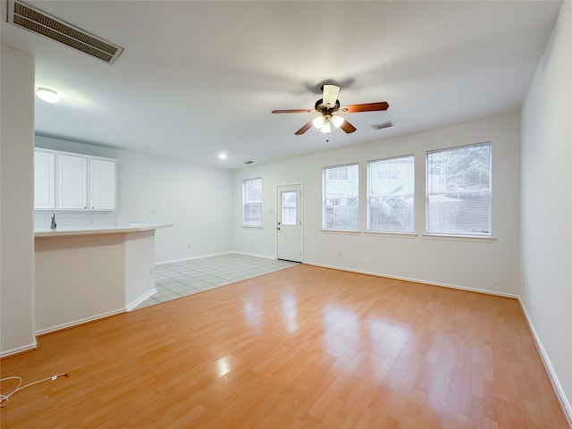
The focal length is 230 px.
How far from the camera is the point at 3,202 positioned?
2.04m

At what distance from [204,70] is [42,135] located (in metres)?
4.26

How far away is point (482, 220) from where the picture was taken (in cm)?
372

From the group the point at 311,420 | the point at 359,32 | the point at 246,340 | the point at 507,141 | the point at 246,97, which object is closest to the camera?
the point at 311,420

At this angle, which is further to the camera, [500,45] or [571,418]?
[500,45]

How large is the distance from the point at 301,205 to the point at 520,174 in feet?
13.3

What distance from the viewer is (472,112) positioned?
3381 millimetres

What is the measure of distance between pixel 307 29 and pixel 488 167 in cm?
360

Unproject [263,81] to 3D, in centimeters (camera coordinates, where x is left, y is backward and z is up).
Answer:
(25, -258, 148)

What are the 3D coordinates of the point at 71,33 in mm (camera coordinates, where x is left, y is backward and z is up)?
(1761, -1902, 1483)

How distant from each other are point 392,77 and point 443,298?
3.17 meters

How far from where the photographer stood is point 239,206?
25.2 feet

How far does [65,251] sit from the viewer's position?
2.57 meters

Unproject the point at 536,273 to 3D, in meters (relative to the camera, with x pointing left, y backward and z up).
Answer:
(-2.63, -2.44, -0.62)

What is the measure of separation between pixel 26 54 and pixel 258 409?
142 inches

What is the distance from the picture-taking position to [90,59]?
7.28ft

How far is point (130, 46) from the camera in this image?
2.04m

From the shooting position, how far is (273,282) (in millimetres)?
4336

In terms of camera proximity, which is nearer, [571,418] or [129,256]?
[571,418]

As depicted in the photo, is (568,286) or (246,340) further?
(246,340)

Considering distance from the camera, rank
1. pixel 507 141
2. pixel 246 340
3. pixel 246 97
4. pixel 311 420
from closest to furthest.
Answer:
pixel 311 420
pixel 246 340
pixel 246 97
pixel 507 141

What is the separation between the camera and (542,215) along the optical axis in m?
2.21

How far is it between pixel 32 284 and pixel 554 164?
4737mm
